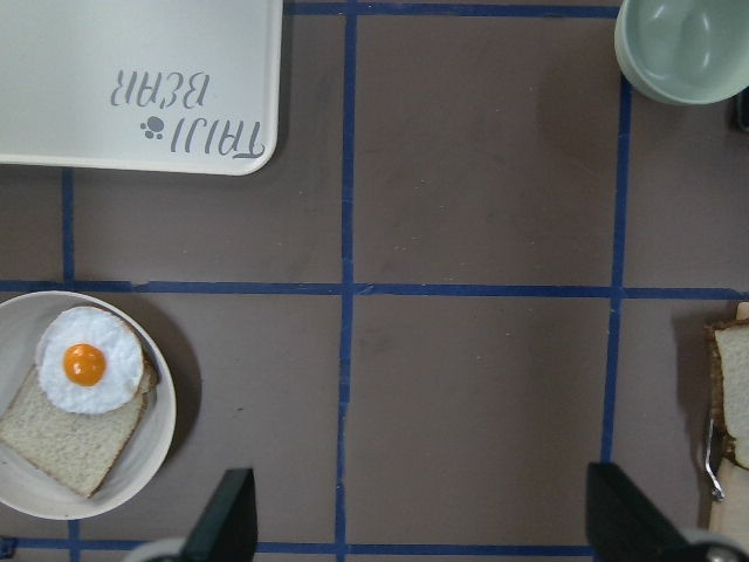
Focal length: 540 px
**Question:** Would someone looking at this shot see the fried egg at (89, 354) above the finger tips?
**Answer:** yes

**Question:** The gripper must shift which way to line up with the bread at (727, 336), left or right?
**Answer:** right

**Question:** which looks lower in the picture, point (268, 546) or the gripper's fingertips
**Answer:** point (268, 546)

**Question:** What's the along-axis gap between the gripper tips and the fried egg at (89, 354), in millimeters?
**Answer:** 288

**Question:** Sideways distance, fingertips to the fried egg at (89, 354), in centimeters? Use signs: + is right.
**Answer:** -25

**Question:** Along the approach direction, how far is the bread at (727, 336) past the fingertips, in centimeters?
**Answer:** 29

